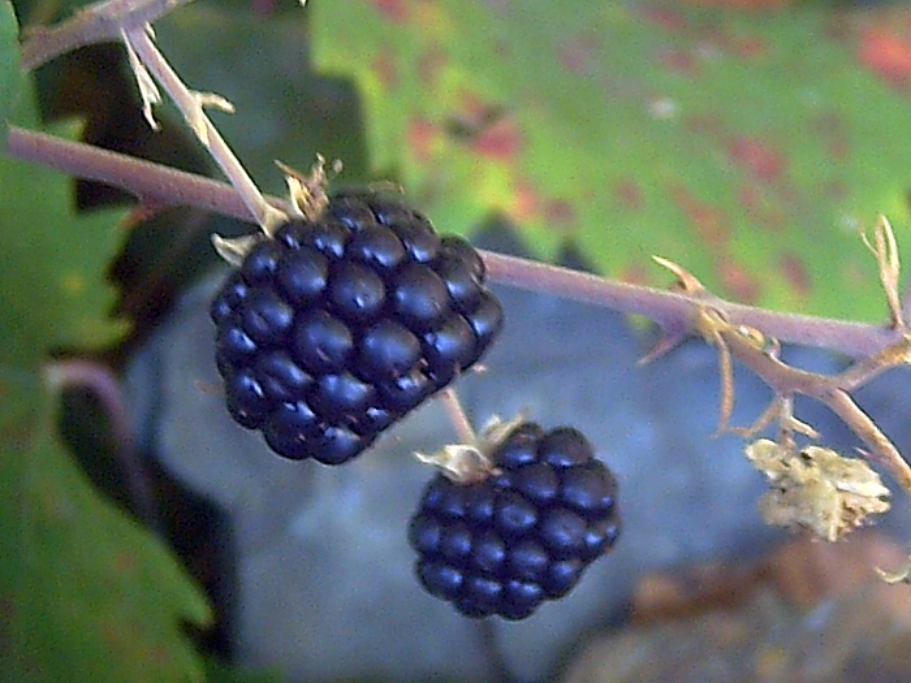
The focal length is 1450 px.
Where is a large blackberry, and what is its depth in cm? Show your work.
Pixel: (348, 325)
Edges: (228, 403), (470, 247)
Size in pixels = √((470 − 228)² + (403 − 247)²) = 288 px
Real size ≈ 2.0 cm
Depth = focal length × real size ÷ size in pixels = 1450 × 2.0 ÷ 288 = 10.1 cm
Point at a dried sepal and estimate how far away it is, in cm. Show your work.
Pixel: (816, 488)
Edges: (747, 457), (888, 509)
Size in pixels = √((888 − 747)² + (509 − 457)²) = 150 px
Real size ≈ 1.1 cm
Depth = focal length × real size ÷ size in pixels = 1450 × 1.1 ÷ 150 = 10.6 cm
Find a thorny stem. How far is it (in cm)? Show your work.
Pixel: (203, 126)
Edges: (133, 27), (273, 225)
Size in pixels = √((273 − 133)² + (225 − 27)²) = 242 px
Real size ≈ 1.7 cm
Depth = focal length × real size ÷ size in pixels = 1450 × 1.7 ÷ 242 = 10.2 cm
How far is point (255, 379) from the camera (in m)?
0.099
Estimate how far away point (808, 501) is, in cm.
10.6
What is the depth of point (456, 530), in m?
0.117
